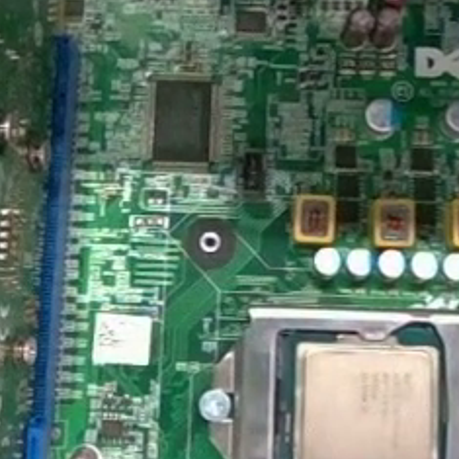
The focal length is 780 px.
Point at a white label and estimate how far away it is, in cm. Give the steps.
Location: (122, 336)
Endpoints: (95, 337), (150, 342)
Span in pixels = √((150 − 95)² + (342 − 337)²) = 55 px
Physical span ≈ 1.3 cm
Distance from the camera = focal length × physical span / span in pixels = 780 × 1.3 / 55 = 18.4 cm
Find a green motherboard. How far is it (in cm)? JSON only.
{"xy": [266, 161], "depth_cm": 18.6}
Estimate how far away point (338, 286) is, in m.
0.184
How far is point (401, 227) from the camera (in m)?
0.177
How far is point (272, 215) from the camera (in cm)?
18.5
